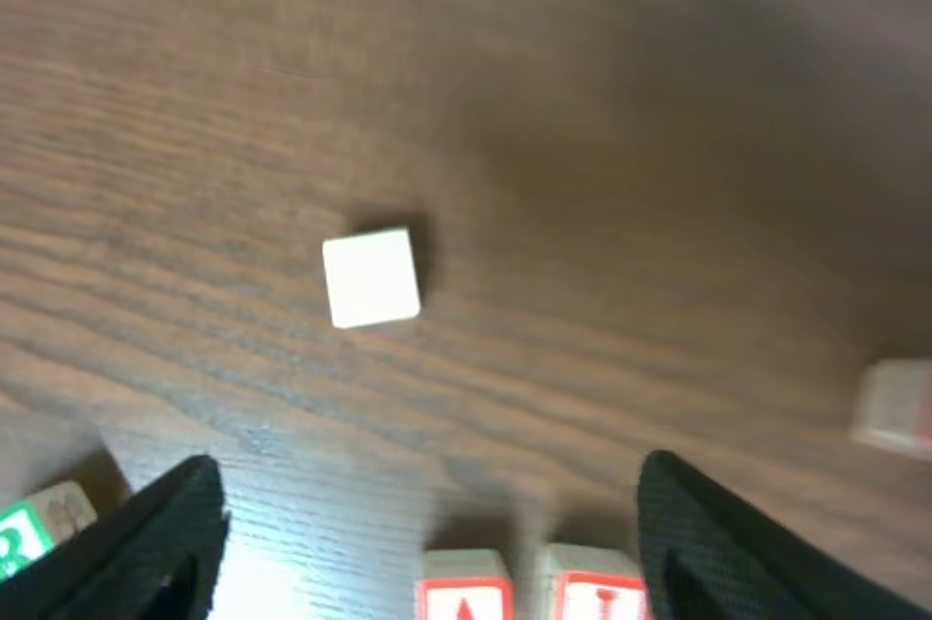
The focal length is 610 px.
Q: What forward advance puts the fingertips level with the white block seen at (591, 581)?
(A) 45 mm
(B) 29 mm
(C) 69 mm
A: C
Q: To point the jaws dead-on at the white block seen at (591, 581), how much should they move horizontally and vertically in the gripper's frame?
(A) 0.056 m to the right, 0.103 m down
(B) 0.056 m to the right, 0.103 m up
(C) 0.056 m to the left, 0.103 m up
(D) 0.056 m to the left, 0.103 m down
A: A
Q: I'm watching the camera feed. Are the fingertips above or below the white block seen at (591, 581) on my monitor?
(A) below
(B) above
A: B
